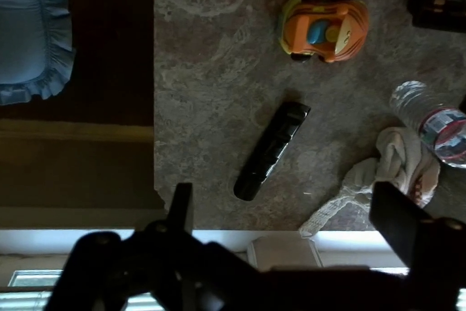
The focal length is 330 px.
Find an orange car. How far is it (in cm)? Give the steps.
Position in the image: (323, 24)
Opposite edges: (279, 22), (368, 26)
Size in pixels = √((368 − 279)² + (26 − 22)²) = 89 px
Physical size ≈ 11.5 cm
Distance from the camera = focal length × physical size / size in pixels = 330 × 11.5 / 89 = 42.6 cm
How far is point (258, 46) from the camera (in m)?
0.49
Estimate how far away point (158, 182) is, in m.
0.62
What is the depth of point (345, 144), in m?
0.61
